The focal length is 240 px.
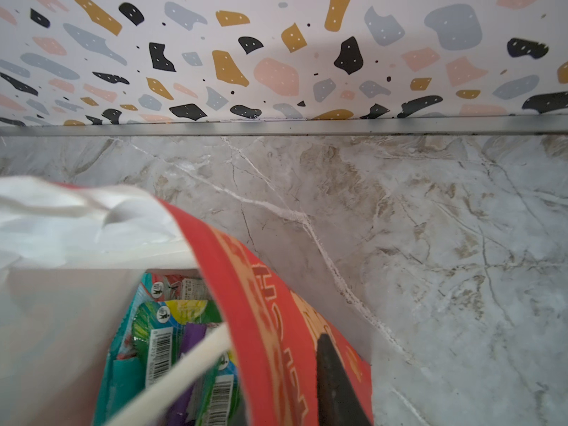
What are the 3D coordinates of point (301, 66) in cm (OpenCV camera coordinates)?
(2.2, -16.4, 28.2)

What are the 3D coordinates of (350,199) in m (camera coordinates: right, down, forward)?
(0.087, -0.016, 0.301)

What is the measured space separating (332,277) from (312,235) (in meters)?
0.053

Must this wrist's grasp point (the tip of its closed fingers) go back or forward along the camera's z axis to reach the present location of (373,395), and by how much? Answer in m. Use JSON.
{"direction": "forward", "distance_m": 0.152}

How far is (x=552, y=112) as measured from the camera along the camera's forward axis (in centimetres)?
27.6

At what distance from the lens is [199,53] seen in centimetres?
29.0

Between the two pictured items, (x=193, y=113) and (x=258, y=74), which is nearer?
(x=258, y=74)

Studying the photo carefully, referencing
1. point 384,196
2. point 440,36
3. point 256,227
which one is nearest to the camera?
point 440,36

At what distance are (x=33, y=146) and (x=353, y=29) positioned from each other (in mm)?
589

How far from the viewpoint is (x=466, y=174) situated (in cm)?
27.2

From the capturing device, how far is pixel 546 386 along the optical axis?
21.0cm

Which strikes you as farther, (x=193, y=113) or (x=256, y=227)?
(x=193, y=113)

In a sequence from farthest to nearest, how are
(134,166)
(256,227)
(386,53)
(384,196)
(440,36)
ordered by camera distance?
(134,166) → (256,227) → (384,196) → (386,53) → (440,36)

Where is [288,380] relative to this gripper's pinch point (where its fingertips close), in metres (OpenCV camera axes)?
(-0.004, 0.003, -0.013)

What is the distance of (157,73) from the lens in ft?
1.089

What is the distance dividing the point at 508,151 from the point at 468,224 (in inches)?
3.91

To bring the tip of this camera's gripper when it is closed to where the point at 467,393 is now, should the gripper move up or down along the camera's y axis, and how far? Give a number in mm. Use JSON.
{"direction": "down", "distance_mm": 118}

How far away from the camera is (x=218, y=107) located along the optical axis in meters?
0.379

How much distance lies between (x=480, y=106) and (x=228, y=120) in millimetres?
358

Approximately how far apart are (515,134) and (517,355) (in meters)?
0.233

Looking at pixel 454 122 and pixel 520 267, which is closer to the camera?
pixel 520 267

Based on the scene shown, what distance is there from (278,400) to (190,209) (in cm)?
32.6

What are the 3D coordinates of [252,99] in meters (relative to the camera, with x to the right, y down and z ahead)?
(-0.044, -0.154, 0.351)

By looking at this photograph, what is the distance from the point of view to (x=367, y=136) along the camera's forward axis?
316 mm

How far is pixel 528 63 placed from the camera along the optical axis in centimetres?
22.8

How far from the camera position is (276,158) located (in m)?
0.343

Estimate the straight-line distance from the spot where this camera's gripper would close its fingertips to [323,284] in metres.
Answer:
0.198
